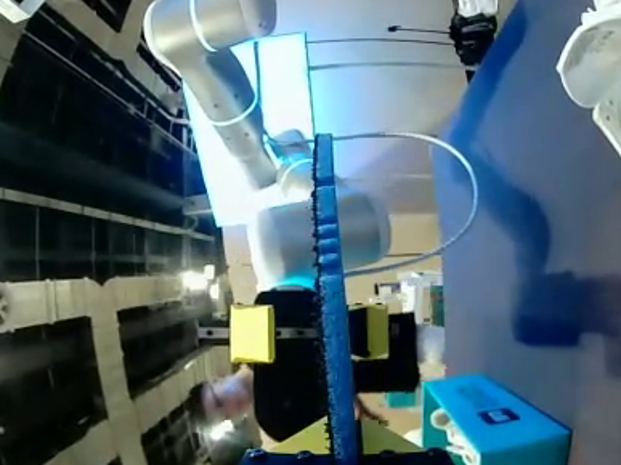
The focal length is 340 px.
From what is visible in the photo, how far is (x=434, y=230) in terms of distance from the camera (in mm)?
2230

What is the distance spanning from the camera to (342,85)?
2224 mm

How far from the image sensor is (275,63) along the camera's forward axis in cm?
151.7

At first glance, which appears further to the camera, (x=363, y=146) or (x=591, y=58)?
(x=363, y=146)

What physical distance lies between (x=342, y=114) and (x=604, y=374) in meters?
2.22

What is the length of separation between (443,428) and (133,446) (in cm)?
503.6

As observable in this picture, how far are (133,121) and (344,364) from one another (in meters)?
5.85

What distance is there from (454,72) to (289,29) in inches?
48.62

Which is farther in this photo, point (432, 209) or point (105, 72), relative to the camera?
point (105, 72)

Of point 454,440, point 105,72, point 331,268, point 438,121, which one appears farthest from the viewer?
point 105,72

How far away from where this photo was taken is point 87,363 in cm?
346.1

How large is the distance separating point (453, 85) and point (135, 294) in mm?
4872

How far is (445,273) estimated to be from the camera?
93.4 cm

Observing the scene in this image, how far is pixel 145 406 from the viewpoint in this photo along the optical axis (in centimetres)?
423.6

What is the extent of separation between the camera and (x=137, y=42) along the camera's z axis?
445.6 centimetres

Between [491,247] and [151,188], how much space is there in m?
5.59

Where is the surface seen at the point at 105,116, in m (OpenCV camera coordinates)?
(-3.064, -1.835, 4.183)

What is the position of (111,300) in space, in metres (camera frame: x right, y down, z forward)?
(-2.842, 0.835, 4.145)

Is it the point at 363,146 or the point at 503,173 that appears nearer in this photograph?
the point at 503,173

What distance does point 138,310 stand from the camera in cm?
466.5

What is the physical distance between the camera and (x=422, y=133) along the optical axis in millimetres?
2187

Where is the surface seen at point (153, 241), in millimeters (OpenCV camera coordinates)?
(-2615, 65, 5223)

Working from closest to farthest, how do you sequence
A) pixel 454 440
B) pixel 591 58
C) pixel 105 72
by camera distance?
pixel 591 58, pixel 454 440, pixel 105 72
